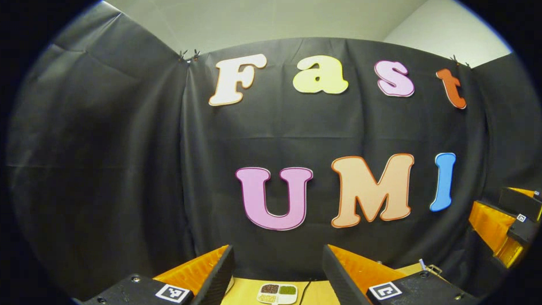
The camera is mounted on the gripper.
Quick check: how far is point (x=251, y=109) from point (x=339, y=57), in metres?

About 0.450 metres, straight-line.

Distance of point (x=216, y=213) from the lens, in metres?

Close to 0.655 metres.

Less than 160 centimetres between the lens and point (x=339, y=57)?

yes

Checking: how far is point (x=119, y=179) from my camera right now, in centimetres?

About 40.1 centimetres.

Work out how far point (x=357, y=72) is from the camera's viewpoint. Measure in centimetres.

It's roughly 62.4 centimetres from the lens.

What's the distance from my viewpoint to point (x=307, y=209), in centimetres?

Around 60.3 centimetres.

